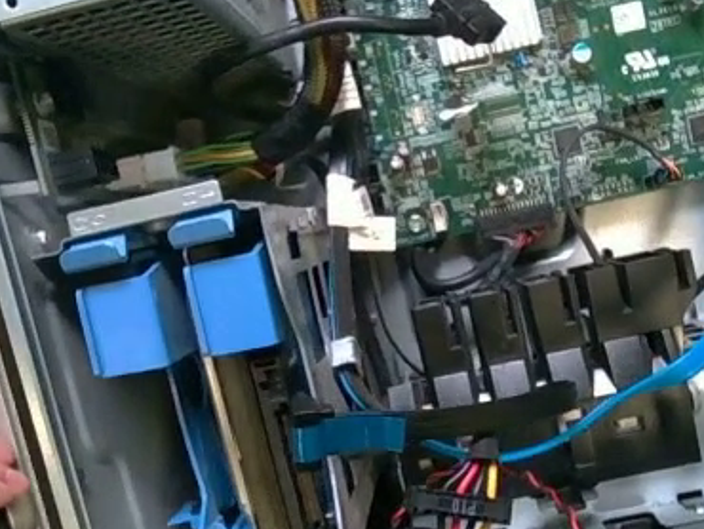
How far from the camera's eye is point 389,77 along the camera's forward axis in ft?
1.106

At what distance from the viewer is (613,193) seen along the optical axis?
329mm

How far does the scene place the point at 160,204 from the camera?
210 mm

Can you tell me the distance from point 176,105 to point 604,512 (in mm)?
236

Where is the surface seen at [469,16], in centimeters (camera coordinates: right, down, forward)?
(4.3, -9.0, 27.3)

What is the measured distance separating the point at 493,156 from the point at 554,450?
0.141 meters

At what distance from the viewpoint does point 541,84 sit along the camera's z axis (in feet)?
1.081

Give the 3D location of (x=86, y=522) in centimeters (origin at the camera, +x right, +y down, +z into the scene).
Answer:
(-7.5, 7.3, 21.1)

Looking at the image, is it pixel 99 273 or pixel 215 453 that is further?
pixel 215 453

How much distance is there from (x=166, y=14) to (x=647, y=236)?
0.237 metres

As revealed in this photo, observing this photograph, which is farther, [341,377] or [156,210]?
[341,377]

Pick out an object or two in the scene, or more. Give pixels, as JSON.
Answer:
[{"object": "blue cable", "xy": [682, 366]}]

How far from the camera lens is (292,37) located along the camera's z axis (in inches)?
10.06

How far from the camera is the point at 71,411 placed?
218 mm

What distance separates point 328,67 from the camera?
0.266 m

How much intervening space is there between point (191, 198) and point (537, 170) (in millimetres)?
179

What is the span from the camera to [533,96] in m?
0.330

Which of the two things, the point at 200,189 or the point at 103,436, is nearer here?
the point at 200,189
